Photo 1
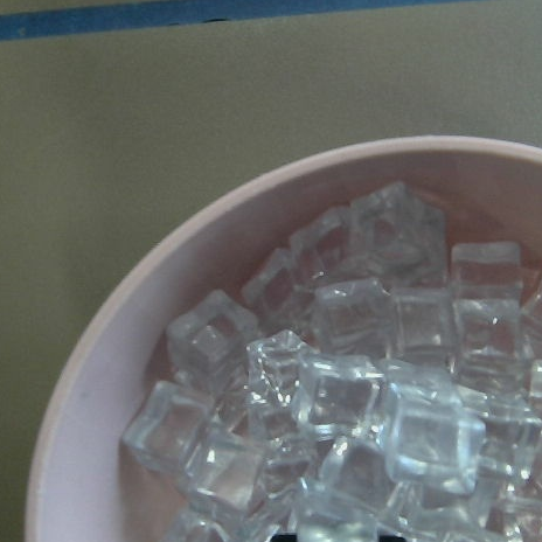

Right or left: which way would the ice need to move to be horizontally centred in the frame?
right
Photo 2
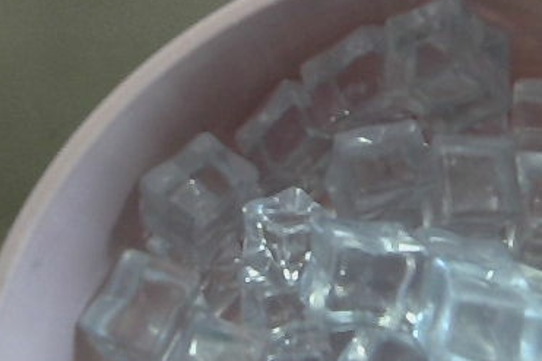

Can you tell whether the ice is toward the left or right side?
right
